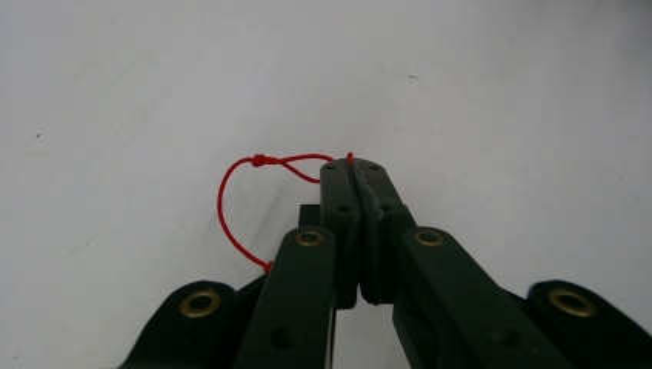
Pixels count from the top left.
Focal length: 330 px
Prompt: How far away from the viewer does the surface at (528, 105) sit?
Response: The distance from the camera to the surface at (528, 105) is 16.1 centimeters.

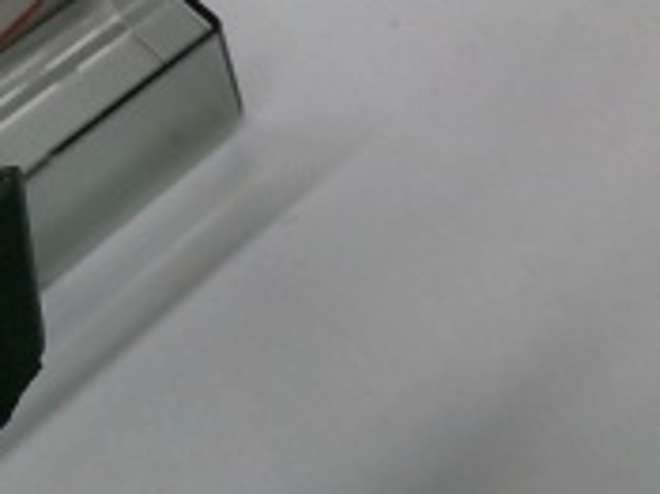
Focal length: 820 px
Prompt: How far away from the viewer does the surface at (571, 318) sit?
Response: The distance from the camera to the surface at (571, 318) is 18.3 centimeters.

